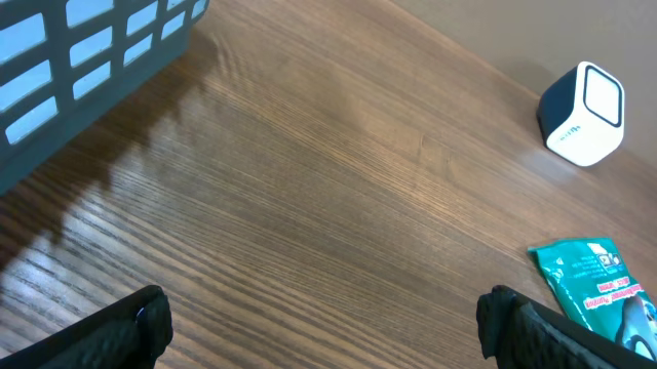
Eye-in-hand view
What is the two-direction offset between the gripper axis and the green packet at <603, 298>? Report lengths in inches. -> 10.1 inches to the right; 6.3 inches down.
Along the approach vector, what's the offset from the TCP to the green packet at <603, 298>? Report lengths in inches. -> 6.3 inches.
